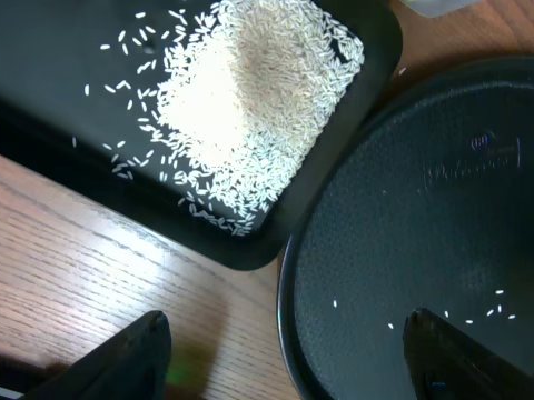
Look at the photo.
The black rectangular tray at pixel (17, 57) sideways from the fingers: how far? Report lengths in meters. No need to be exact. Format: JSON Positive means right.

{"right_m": -0.16}

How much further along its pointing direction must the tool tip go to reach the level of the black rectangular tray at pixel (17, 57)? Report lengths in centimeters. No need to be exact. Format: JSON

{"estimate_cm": 16}

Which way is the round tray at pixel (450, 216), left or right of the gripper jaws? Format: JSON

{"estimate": "right"}

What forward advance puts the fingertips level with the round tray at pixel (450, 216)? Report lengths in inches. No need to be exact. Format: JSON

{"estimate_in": 7}

